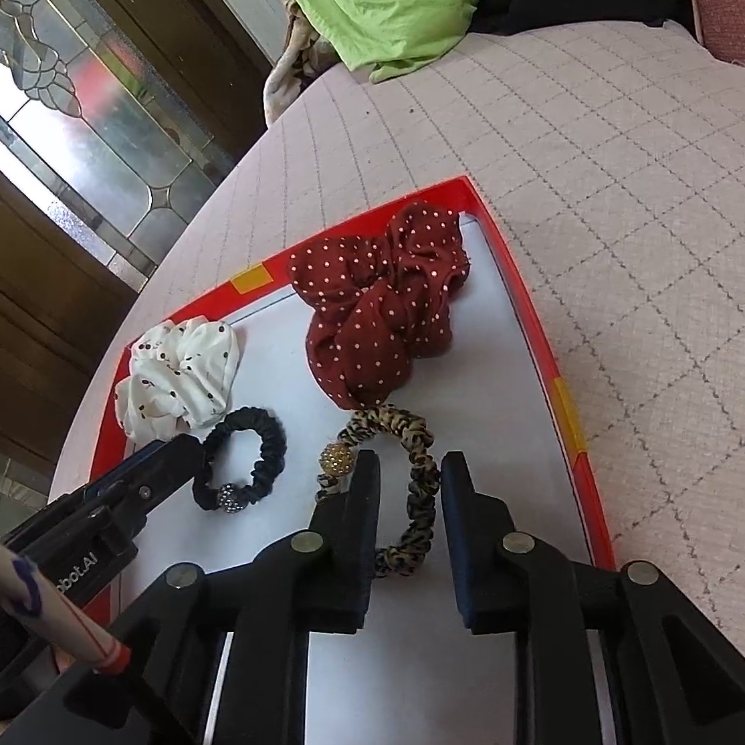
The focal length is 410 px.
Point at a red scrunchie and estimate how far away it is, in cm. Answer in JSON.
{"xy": [378, 295], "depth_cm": 15.6}
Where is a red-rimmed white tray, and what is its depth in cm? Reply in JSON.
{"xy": [404, 690], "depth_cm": 10.4}
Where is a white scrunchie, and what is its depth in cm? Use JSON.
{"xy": [177, 388], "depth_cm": 18.1}
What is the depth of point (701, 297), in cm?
13.8
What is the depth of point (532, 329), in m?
0.135
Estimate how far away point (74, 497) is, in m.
0.139
